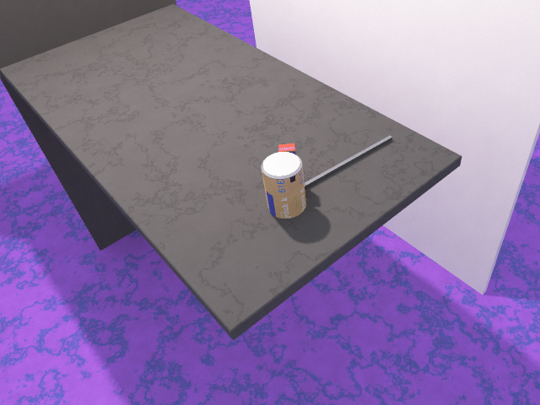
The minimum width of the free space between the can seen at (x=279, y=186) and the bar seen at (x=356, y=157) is 19 mm.
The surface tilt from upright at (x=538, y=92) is 0°.
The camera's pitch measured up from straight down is 46°.
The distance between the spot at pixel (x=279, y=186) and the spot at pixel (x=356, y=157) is 234 mm.
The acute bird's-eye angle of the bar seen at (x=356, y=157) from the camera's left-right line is 34°.
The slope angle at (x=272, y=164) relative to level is 0°.
